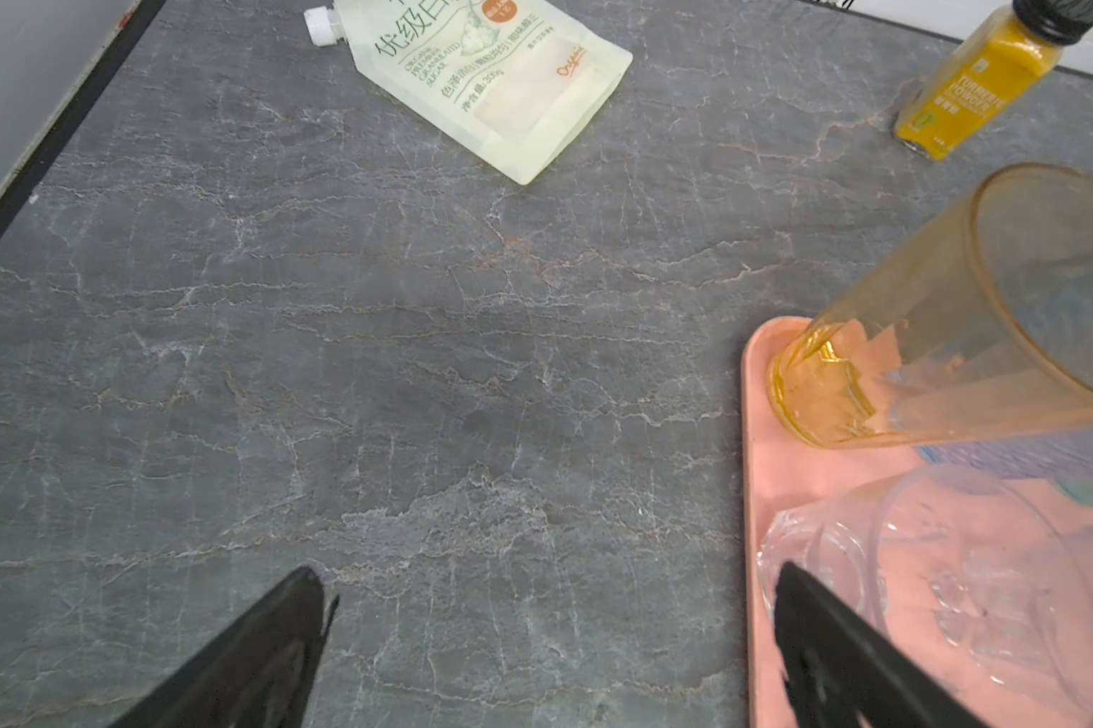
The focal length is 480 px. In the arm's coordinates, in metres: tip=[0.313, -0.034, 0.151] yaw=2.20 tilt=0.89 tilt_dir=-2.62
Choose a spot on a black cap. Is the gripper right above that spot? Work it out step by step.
Black cap: at (1057, 6)
Spot straight below the gripper: (504, 562)
Error right in the image ~ 0.298 m
Error up in the image ~ 0.269 m
Image right, in the arm's axes = (cos(yaw), sin(yaw)) = (cos(2.20), sin(2.20)) = (-0.589, 0.808)
Image up, in the arm's axes = (-sin(yaw), cos(yaw)) = (-0.808, -0.589)
Move = error right * image right + error up * image up = 0.298 * (-0.589, 0.808) + 0.269 * (-0.808, -0.589) = (-0.393, 0.082) m
Goal = tip + move = (0.313, -0.034) + (-0.393, 0.082) = (-0.080, 0.048) m
Distance to move = sqrt((-0.393)**2 + 0.082**2) = 0.401 m
Lined up (within 0.02 m)? 0.401 >= 0.02, so no
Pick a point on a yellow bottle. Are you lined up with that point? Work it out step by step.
Yellow bottle: at (1005, 56)
Spot straight below the gripper: (504, 562)
Error right in the image ~ 0.296 m
Error up in the image ~ 0.266 m
Image right, in the arm's axes = (cos(yaw), sin(yaw)) = (cos(2.20), sin(2.20)) = (-0.589, 0.808)
Image up, in the arm's axes = (-sin(yaw), cos(yaw)) = (-0.808, -0.589)
Move = error right * image right + error up * image up = 0.296 * (-0.589, 0.808) + 0.266 * (-0.808, -0.589) = (-0.389, 0.082) m
Goal = tip + move = (0.313, -0.034) + (-0.389, 0.082) = (-0.076, 0.048) m
Distance to move = sqrt((-0.389)**2 + 0.082**2) = 0.398 m
Lined up (within 0.02 m)? 0.398 >= 0.02, so no
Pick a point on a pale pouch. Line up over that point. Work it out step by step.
Pale pouch: at (453, 36)
Spot straight below the gripper: (504, 562)
Error right in the image ~ -0.047 m
Error up in the image ~ 0.305 m
Image right, in the arm's axes = (cos(yaw), sin(yaw)) = (cos(2.20), sin(2.20)) = (-0.589, 0.808)
Image up, in the arm's axes = (-sin(yaw), cos(yaw)) = (-0.808, -0.589)
Move = error right * image right + error up * image up = -0.047 * (-0.589, 0.808) + 0.305 * (-0.808, -0.589) = (-0.219, -0.218) m
Goal = tip + move = (0.313, -0.034) + (-0.219, -0.218) = (0.094, -0.252) m
Distance to move = sqrt((-0.219)**2 + (-0.218)**2) = 0.309 m
Lined up before moving (within 0.02 m)? 0.309 >= 0.02, so no
